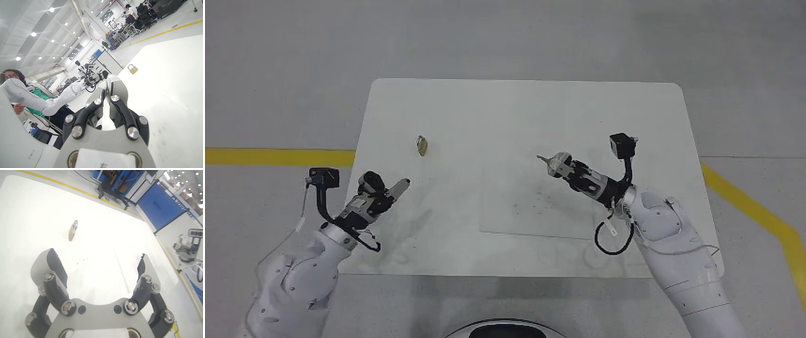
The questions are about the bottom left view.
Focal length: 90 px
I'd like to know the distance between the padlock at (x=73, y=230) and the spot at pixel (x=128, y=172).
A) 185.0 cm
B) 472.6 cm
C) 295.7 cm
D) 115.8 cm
C
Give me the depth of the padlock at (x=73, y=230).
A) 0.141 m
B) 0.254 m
B
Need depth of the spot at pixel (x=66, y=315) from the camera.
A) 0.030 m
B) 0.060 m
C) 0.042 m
B
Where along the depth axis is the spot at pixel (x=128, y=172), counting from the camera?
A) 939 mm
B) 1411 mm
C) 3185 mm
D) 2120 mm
D
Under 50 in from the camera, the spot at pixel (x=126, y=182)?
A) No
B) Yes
A
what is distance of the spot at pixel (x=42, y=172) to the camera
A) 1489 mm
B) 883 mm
A
